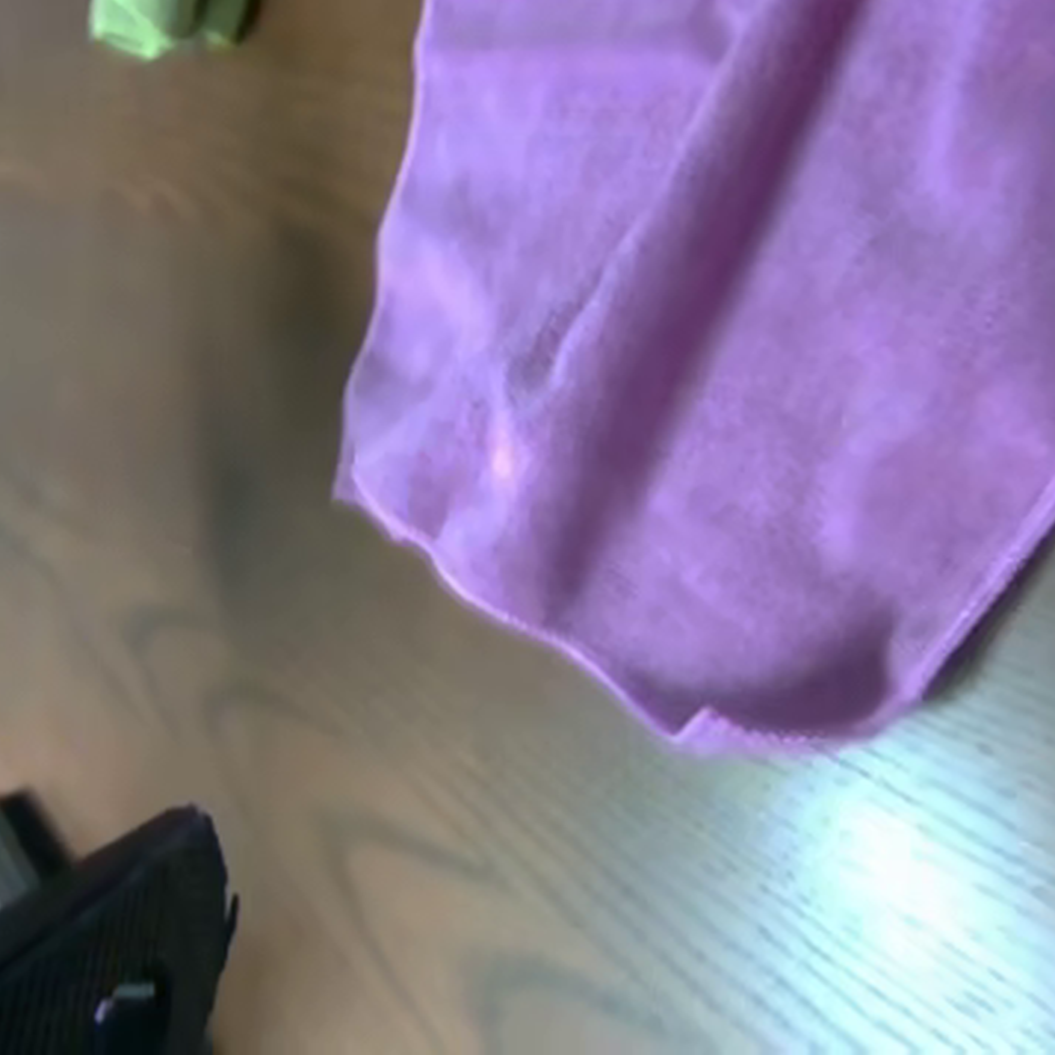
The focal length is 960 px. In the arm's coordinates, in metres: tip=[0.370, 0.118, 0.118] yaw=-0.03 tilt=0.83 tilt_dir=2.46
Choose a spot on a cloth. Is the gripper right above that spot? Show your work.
Cloth: at (817, 344)
Spot straight below the gripper: (1050, 713)
Gap right in the picture ≈ -0.051 m
Gap up in the picture ≈ 0.080 m
Picture right, in the arm's axes = (cos(yaw), sin(yaw)) = (cos(-0.03), sin(-0.03)) = (1.000, -0.030)
Picture up, in the arm's axes = (-sin(yaw), cos(yaw)) = (0.030, 1.000)
Move = gap right × picture right + gap up × picture up = -0.051 × (1.000, -0.030) + 0.080 × (0.030, 1.000) = (-0.049, 0.082) m
New position = tip + move = (0.370, 0.118) + (-0.049, 0.082) = (0.321, 0.200) m
Distance to move = √((-0.049)² + 0.082²) = 0.096 m
Lined up (within 0.02 m)? 0.096 ≥ 0.02, so no
